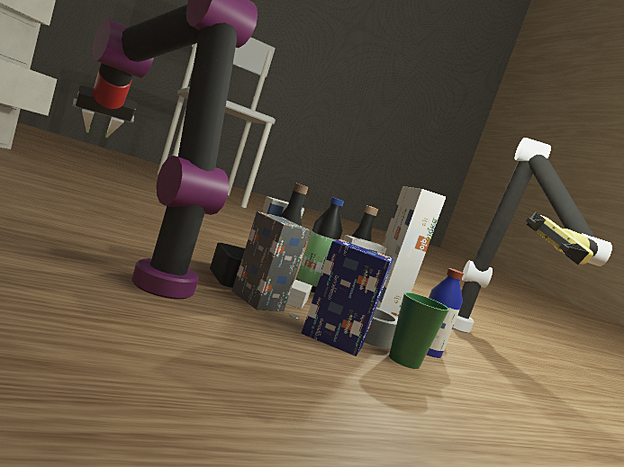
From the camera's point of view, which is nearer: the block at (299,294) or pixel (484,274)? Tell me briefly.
That's the block at (299,294).

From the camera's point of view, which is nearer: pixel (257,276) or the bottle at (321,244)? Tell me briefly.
That's pixel (257,276).

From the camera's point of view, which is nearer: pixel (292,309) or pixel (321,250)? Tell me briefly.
That's pixel (292,309).

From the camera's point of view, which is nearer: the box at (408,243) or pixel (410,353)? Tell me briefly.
That's pixel (410,353).

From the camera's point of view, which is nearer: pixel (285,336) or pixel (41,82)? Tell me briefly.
That's pixel (285,336).

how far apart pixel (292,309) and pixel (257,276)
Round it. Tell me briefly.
Straight line: 4 in.

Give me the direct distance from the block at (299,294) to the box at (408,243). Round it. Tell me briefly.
I'd say 10 in.

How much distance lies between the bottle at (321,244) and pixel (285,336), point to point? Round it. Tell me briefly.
Best guess: 15 in.

